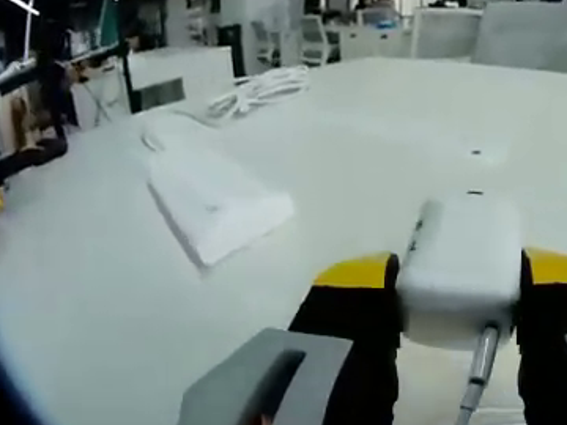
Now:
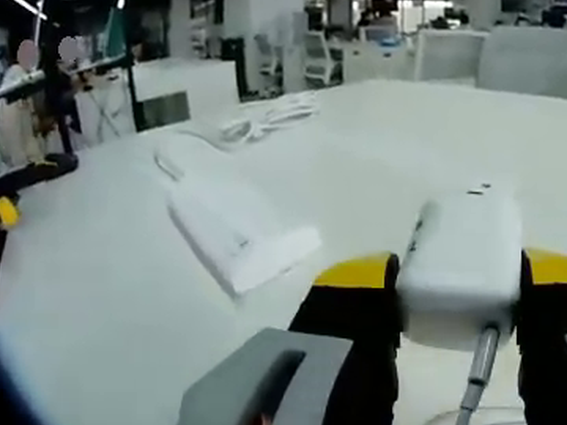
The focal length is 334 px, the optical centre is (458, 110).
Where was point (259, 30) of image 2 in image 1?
[255, 17]
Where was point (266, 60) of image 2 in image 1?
[264, 46]
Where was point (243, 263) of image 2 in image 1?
[212, 232]
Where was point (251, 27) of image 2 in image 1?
[247, 14]
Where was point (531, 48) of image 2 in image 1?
[528, 24]
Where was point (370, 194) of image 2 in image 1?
[356, 163]
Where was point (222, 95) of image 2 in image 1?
[217, 79]
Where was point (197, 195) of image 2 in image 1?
[176, 168]
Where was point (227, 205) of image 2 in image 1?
[204, 175]
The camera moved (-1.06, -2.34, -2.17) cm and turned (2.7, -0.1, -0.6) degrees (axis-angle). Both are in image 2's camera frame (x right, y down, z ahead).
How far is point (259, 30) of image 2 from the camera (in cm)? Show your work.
Match in image 1: (255, 17)
Lens distortion: too large to triangulate
Depth by eye ≈ 390.2 cm
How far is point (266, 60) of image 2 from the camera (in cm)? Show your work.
Match in image 1: (264, 46)
Lens distortion: too large to triangulate
Depth by eye ≈ 393.7 cm
